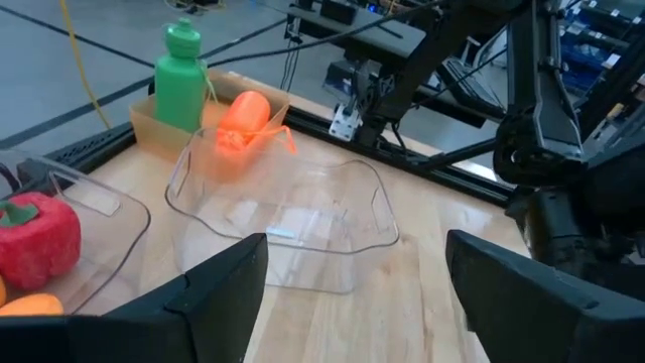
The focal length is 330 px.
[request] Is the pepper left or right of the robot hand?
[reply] left
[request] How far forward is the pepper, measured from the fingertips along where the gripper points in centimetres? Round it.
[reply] 16 centimetres
